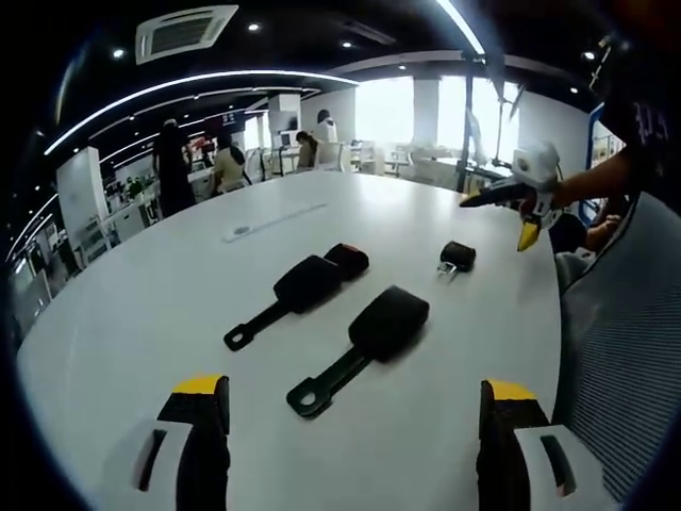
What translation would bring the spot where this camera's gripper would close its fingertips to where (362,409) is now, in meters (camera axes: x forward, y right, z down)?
(0.038, 0.005, 0.049)

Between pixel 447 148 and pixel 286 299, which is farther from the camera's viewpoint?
pixel 447 148

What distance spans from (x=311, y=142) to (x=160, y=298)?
2331 millimetres

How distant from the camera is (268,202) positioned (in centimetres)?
59.9

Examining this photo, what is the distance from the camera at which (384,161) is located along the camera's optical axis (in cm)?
317.5

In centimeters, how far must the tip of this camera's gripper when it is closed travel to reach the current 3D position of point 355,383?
6.7

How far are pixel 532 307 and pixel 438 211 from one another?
13.40 inches

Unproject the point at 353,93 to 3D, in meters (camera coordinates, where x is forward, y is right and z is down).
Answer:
(3.531, 0.044, -3.648)

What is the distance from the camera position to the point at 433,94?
267.8 cm

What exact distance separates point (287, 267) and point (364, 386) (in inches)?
8.11

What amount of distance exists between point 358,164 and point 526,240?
3.256 m

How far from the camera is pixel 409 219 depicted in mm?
456

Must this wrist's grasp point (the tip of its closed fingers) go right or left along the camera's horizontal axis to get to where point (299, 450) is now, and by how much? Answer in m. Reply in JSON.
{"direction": "left", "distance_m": 0.041}

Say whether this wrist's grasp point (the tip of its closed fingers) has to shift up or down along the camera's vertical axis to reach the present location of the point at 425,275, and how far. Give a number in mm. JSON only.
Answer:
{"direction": "up", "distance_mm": 54}

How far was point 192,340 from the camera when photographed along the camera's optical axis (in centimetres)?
20.1

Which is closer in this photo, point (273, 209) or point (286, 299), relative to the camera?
point (286, 299)

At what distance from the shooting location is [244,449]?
0.384 feet

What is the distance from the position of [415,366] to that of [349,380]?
0.196 ft

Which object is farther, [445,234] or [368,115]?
[368,115]

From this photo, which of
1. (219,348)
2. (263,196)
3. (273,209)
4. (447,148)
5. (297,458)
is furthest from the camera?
(447,148)

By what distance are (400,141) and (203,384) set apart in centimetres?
415.0

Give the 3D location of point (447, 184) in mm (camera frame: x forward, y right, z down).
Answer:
(1672, 804, -734)

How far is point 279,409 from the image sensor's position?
0.496 feet

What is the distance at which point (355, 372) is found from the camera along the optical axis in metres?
0.182

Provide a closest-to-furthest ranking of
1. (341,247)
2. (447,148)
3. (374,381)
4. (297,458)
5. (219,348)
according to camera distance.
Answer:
(297,458), (374,381), (219,348), (341,247), (447,148)

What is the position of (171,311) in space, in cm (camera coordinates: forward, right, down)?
(23.4, -24.7, 5.4)

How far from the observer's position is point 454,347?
0.197 m
